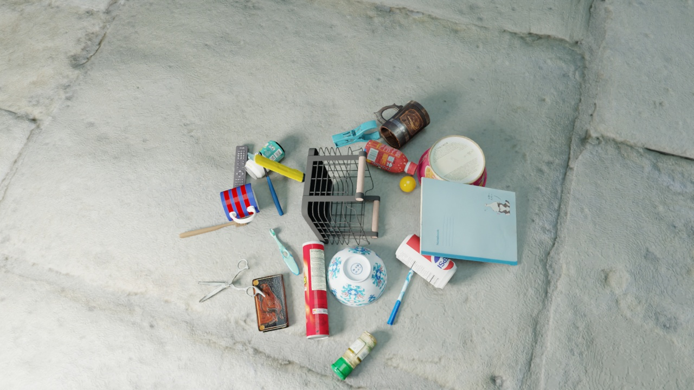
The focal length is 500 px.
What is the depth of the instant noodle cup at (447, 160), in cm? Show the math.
Endpoints: (418, 161), (485, 161)
True span ~ 16.6 cm
Apparent span = 485 - 418 = 67 px
Distance = focal length * true span / apparent span = 500 * 16.6 / 67 = 123.9 cm
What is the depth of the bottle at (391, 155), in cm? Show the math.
Endpoints: (364, 148), (416, 170)
True span ~ 14.0 cm
Apparent span = sqrt((416 - 364)**2 + (170 - 148)**2) = 56 px
Distance = focal length * true span / apparent span = 500 * 14.0 / 56 = 125.0 cm
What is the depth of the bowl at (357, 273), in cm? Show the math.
Endpoints: (357, 246), (357, 306)
True span ~ 13.8 cm
Apparent span = 306 - 246 = 60 px
Distance = focal length * true span / apparent span = 500 * 13.8 / 60 = 115.0 cm
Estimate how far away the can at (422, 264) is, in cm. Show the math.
Endpoints: (401, 243), (450, 278)
True span ~ 13.9 cm
Apparent span = sqrt((450 - 401)**2 + (278 - 243)**2) = 60 px
Distance = focal length * true span / apparent span = 500 * 13.9 / 60 = 115.8 cm
